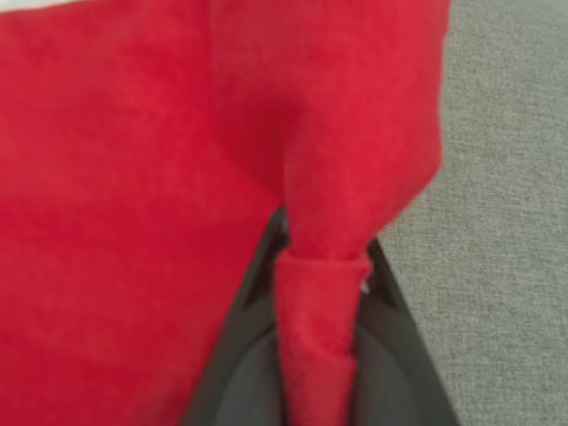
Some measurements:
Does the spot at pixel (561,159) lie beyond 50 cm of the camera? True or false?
false

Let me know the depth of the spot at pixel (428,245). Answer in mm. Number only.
188

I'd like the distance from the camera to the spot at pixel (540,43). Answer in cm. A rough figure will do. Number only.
23

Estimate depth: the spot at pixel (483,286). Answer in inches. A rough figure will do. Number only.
7

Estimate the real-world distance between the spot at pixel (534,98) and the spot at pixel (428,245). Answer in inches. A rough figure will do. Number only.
3

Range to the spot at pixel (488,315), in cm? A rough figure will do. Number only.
19

